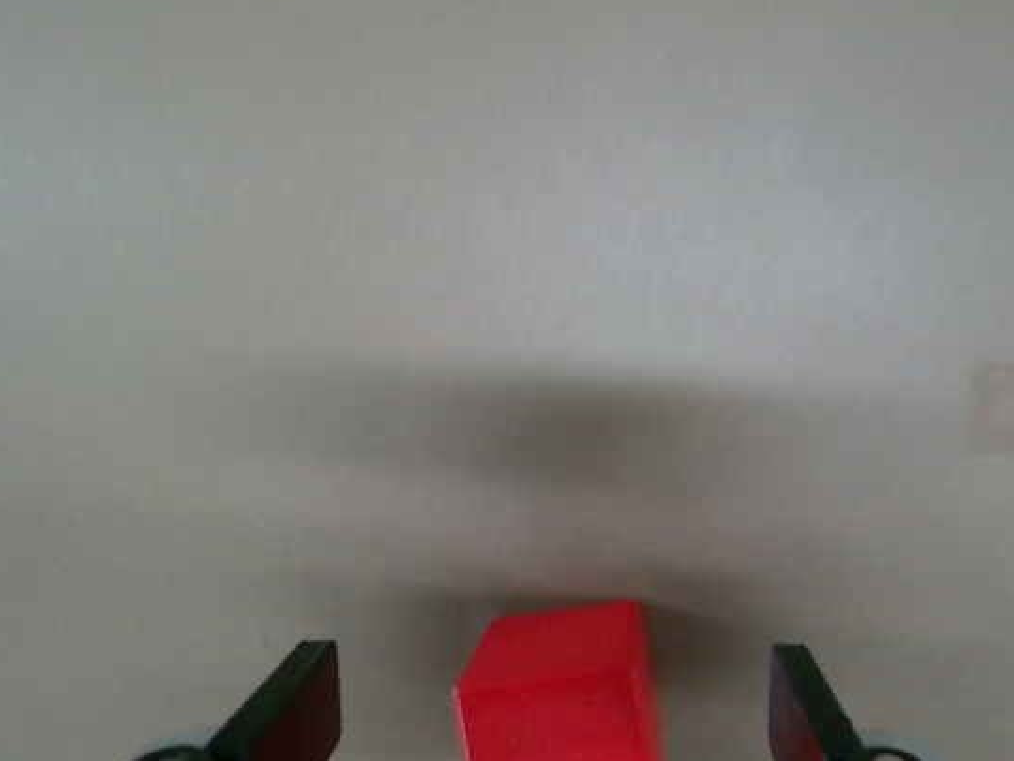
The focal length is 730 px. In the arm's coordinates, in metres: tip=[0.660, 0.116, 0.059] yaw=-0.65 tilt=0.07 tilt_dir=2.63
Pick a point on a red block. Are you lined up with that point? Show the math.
Red block: pixel (552, 692)
Going straight down, the gripper lands at: (586, 553)
Gap right in the picture ~ -0.004 m
Gap up in the picture ~ -0.019 m
Picture right, in the arm's axes = (cos(yaw), sin(yaw)) = (cos(-0.65), sin(-0.65)) = (0.796, -0.605)
Picture up, in the arm's axes = (-sin(yaw), cos(yaw)) = (0.605, 0.796)
Move = gap right * picture right + gap up * picture up = -0.004 * (0.796, -0.605) + (-0.019) * (0.605, 0.796) = (-0.015, -0.013) m
Target = tip + move = (0.660, 0.116) + (-0.015, -0.013) = (0.645, 0.103) m
Length of the move = sqrt((-0.015)**2 + (-0.013)**2) = 0.01985 m
Lined up (within 0.02 m)? 0.01985 < 0.02, so yes
